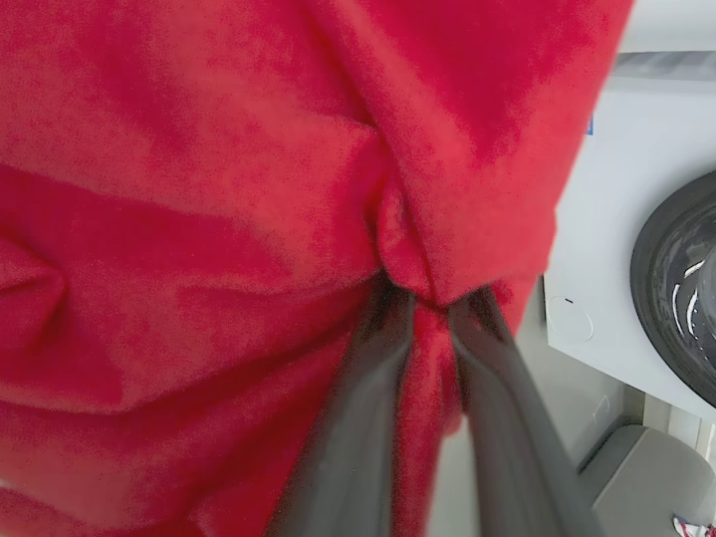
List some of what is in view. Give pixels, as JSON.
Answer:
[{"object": "red garment", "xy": [85, 183]}]

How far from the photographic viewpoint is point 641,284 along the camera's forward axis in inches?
30.13

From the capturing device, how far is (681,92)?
0.62m

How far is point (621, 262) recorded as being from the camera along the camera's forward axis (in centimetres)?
82.1

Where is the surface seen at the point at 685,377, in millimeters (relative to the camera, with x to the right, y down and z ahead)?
(566, 191, 786)

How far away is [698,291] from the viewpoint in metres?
0.74

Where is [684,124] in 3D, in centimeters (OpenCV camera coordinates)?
(47.7, -21.1, 64.6)

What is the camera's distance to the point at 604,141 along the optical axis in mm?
747

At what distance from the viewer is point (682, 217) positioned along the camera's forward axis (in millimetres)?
679

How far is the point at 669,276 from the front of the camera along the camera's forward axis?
739 mm

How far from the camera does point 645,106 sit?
677 mm
